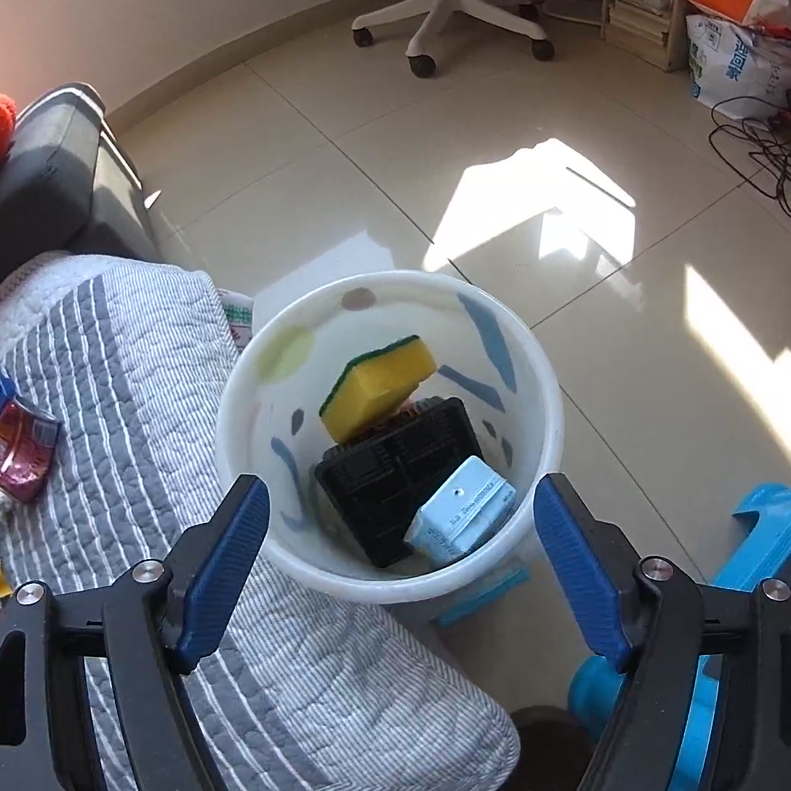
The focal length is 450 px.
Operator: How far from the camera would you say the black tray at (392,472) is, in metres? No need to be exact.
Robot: 0.28 metres
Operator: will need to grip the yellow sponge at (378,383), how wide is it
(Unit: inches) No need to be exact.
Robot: 2 inches
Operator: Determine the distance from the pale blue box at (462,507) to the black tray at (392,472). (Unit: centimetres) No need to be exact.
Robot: 5 centimetres
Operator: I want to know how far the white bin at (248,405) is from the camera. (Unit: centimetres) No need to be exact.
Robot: 25 centimetres
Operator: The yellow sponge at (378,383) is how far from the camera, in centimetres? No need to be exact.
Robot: 27 centimetres
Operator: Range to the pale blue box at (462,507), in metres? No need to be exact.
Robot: 0.25 metres
